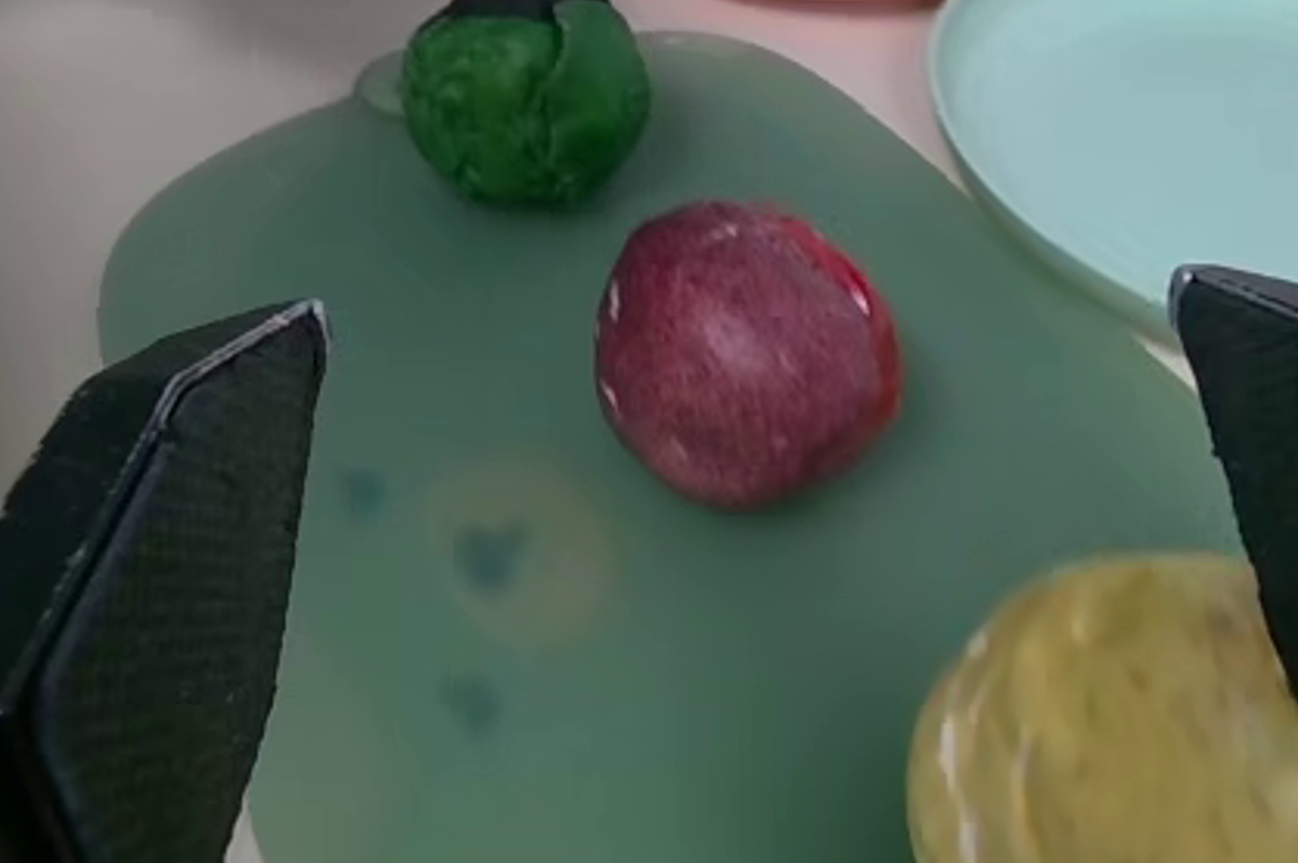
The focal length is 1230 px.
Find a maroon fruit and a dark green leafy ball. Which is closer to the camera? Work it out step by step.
Maroon fruit: at (749, 367), depth ≈ 22.1 cm
Dark green leafy ball: at (520, 79), depth ≈ 28.2 cm
Depths: 22.1 < 28.2
Answer: maroon fruit
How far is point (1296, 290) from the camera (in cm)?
8.7
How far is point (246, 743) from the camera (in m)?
0.079
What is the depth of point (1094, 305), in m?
0.295
